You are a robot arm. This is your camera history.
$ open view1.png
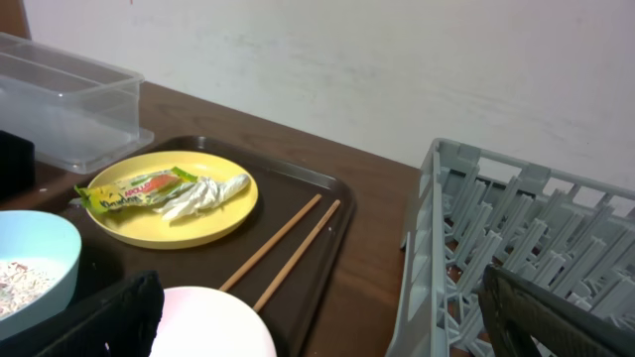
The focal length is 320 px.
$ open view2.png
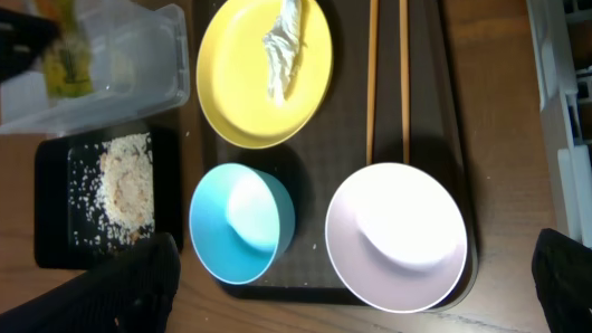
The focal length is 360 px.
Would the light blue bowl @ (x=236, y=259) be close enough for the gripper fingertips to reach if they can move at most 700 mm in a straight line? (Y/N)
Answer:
Y
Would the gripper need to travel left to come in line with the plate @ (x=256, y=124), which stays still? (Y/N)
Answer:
Y
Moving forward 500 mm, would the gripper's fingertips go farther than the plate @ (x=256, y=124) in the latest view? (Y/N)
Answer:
Y
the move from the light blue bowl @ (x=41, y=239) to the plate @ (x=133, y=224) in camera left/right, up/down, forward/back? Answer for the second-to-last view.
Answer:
right by 53 mm; up by 6 mm; forward by 53 mm
